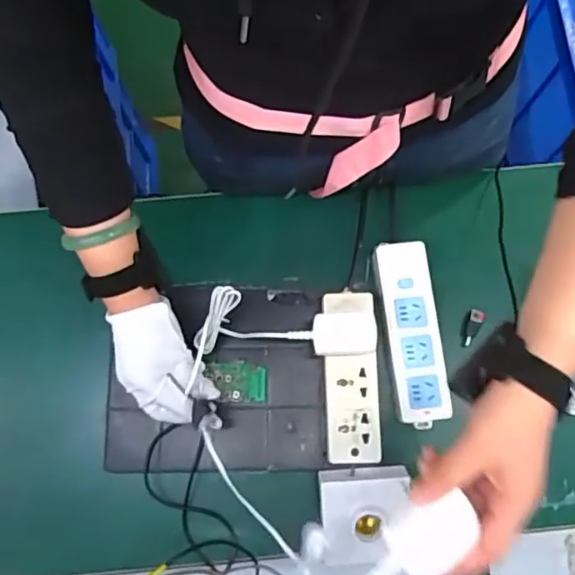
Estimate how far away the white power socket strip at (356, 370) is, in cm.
60.0
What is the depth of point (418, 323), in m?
0.62
